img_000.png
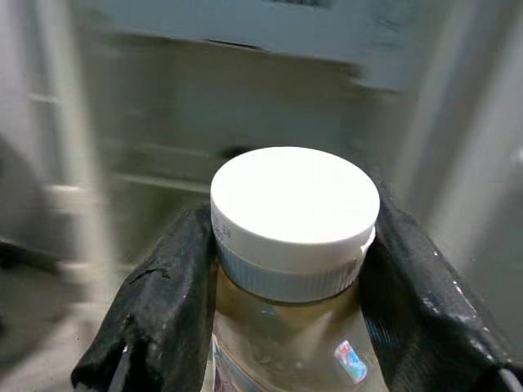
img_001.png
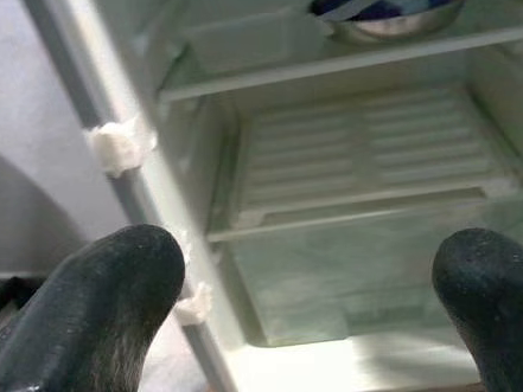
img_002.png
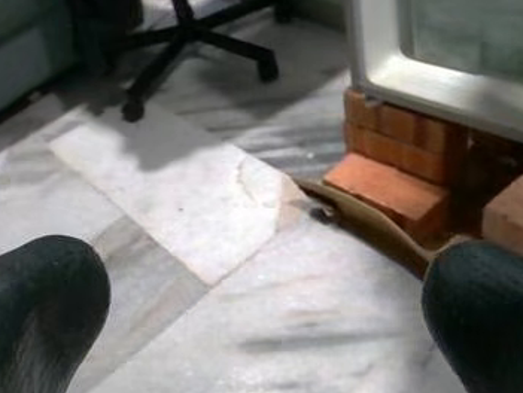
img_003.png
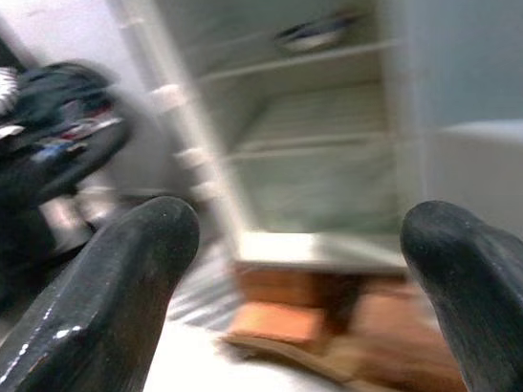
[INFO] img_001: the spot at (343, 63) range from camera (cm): 44
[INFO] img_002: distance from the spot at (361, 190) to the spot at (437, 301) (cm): 99
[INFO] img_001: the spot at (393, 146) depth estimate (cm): 59
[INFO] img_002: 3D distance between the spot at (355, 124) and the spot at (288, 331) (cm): 39
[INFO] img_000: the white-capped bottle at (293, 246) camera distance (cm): 6
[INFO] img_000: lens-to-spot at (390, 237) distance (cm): 7
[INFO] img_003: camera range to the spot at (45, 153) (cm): 104
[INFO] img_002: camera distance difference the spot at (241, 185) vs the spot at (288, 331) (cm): 29
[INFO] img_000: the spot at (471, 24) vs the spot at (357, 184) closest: spot at (357, 184)
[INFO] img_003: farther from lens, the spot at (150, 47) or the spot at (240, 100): spot at (240, 100)
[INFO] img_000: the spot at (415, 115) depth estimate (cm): 34
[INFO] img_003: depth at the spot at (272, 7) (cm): 86
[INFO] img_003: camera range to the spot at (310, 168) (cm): 80
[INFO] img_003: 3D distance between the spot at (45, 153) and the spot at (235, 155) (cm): 55
